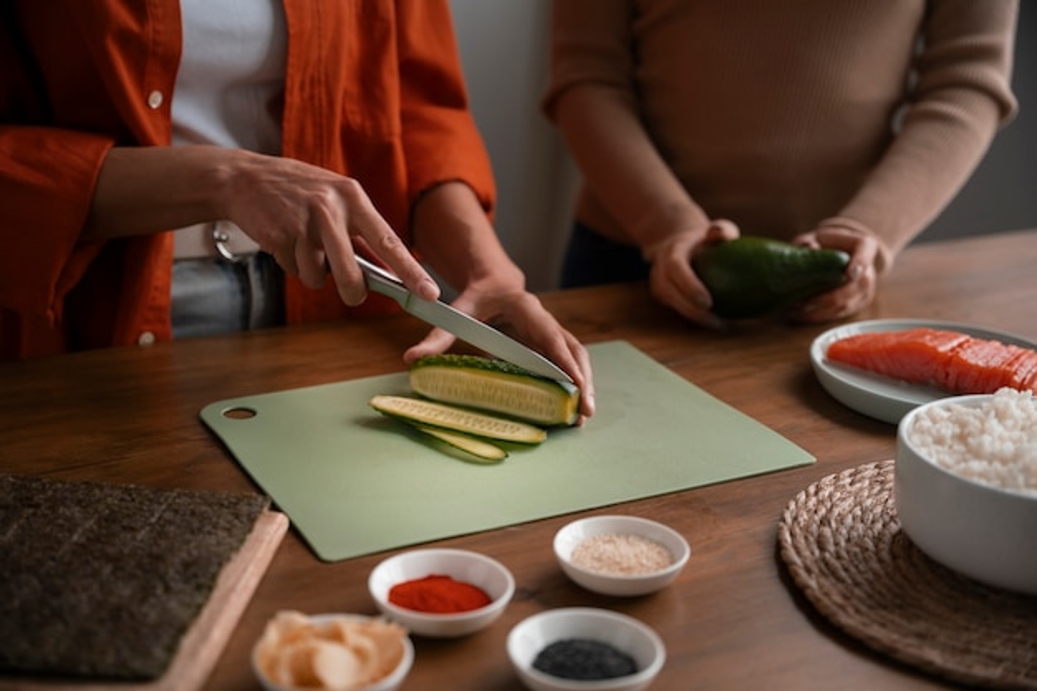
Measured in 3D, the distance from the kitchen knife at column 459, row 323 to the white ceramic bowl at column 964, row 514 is 0.40 meters.
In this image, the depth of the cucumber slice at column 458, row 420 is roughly 1.24 meters.
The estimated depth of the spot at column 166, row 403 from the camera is 1.28 meters.
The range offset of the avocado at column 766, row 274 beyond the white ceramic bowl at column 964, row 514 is 0.42 meters.
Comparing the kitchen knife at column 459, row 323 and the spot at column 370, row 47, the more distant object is the spot at column 370, row 47.
